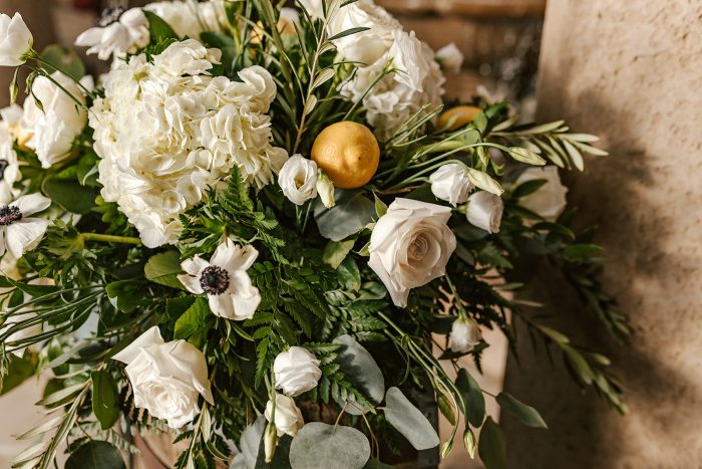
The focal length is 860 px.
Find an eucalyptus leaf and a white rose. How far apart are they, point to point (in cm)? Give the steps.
Eucalyptus leaf: pixel (409, 421), depth: about 73.9 cm
White rose: pixel (410, 246), depth: about 70.0 cm
Difference across the image: about 15.0 cm
Depth difference = 73.9 - 70.0 = 3.9 cm
Straight-line distance = sqrt(difference across the image^2 + depth difference^2) = sqrt(15.0^2 + 3.9^2) = 15.5 cm
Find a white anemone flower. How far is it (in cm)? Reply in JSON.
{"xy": [225, 280], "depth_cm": 68.4}
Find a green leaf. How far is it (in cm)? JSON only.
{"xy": [360, 368], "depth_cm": 74.3}
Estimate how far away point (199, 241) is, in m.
0.740
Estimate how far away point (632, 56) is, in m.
0.886
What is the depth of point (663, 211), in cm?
89.2
